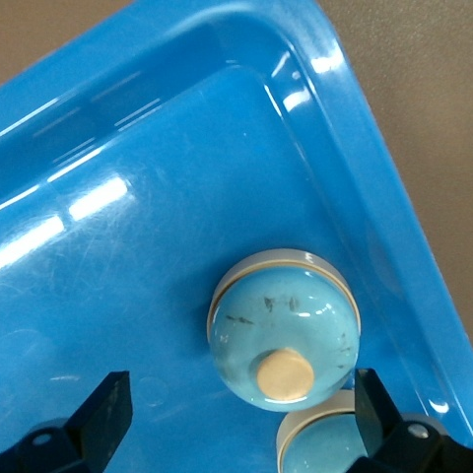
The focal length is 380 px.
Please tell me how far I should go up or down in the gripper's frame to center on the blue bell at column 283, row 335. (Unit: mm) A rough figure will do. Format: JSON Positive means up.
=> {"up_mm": 29}
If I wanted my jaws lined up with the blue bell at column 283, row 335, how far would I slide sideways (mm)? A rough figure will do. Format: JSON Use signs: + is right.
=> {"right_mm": 16}
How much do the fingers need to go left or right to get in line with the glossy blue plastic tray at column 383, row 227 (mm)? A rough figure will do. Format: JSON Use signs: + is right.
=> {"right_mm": 50}
